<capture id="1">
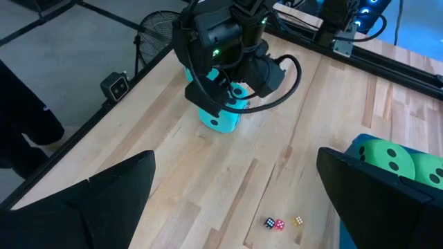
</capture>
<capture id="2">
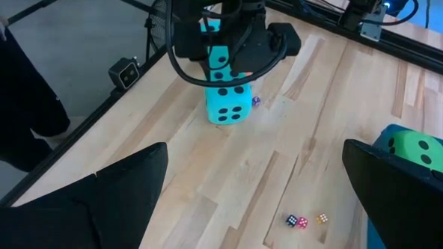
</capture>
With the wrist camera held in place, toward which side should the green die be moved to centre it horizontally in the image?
left
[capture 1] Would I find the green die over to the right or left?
right
